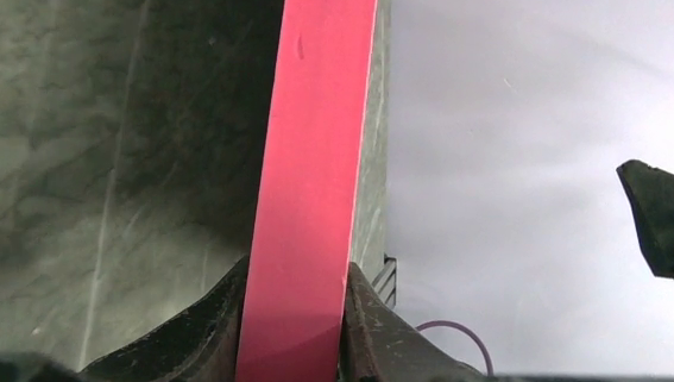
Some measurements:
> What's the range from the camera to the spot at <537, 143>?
63.4 cm
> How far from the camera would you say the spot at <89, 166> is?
18.8 cm
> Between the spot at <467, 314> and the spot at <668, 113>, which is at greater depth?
the spot at <467, 314>
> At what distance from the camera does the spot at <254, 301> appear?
10.4 cm
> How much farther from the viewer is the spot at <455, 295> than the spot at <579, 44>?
10.5 cm
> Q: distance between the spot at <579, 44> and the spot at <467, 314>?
36.7 cm
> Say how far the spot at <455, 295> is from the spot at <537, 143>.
22.9 cm
